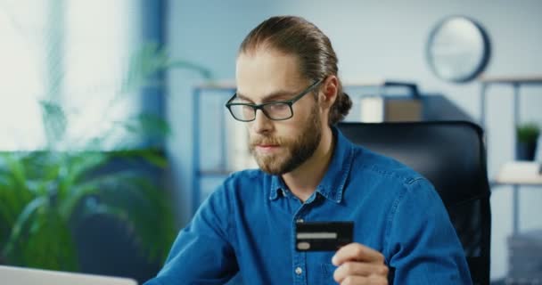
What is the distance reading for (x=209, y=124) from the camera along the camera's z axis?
375 centimetres

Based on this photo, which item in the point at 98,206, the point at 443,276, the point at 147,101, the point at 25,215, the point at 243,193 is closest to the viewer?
the point at 443,276

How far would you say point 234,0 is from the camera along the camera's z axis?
3.91m

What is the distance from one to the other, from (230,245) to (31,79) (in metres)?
1.88

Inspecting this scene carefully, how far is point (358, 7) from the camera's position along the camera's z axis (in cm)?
368

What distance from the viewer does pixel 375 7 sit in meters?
3.64

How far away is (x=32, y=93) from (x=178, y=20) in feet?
3.82

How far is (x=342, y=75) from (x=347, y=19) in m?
0.28

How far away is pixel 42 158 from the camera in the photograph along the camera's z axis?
2777 millimetres

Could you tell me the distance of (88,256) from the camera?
340cm

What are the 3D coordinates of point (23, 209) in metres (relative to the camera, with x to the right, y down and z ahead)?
(-0.92, 0.25, 2.75)

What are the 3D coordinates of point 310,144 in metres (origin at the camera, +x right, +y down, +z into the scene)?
(0.07, 0.00, 1.34)

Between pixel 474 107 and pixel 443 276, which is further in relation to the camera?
pixel 474 107

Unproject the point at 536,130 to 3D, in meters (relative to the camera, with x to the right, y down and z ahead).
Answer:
(1.14, -0.05, 3.19)

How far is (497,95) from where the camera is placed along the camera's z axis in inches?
136

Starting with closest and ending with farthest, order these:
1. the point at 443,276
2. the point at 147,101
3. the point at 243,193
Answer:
the point at 443,276
the point at 243,193
the point at 147,101

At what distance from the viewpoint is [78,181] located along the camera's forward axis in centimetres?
326

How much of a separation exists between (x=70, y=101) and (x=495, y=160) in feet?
6.31

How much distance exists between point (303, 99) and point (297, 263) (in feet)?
0.97

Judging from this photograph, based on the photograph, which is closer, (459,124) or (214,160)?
(459,124)

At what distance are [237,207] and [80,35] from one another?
217 cm

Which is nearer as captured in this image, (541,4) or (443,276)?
(443,276)

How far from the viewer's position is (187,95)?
3.97 meters
